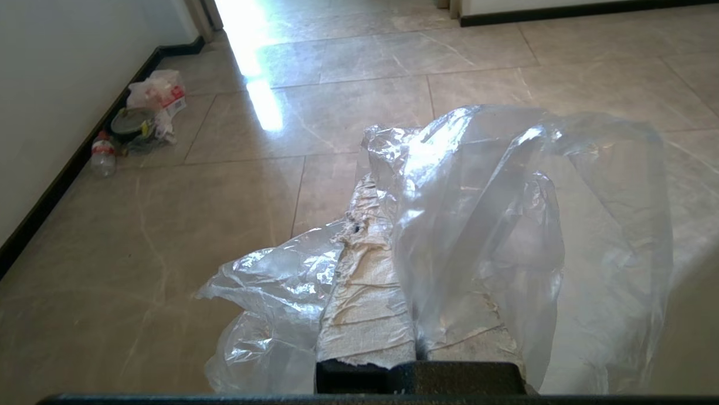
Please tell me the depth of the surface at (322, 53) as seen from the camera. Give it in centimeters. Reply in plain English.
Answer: In this image, the depth of the surface at (322, 53) is roughly 162cm.
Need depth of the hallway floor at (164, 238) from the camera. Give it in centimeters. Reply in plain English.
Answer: The estimated depth of the hallway floor at (164, 238) from the camera is 102cm.
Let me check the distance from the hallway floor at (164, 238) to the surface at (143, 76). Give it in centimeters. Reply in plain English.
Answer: The Euclidean distance from the hallway floor at (164, 238) to the surface at (143, 76) measures 97cm.
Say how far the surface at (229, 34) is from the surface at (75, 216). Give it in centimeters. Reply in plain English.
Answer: The Euclidean distance from the surface at (229, 34) to the surface at (75, 216) measures 116cm.
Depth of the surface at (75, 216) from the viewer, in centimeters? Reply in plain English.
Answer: The scene depth at the surface at (75, 216) is 112cm.
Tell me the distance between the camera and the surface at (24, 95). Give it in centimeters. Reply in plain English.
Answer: In camera coordinates, the surface at (24, 95) has a depth of 110cm.
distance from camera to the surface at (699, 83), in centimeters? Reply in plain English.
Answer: The surface at (699, 83) is at a depth of 121cm.
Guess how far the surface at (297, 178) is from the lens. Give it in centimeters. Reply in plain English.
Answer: The camera is separated from the surface at (297, 178) by 112cm.
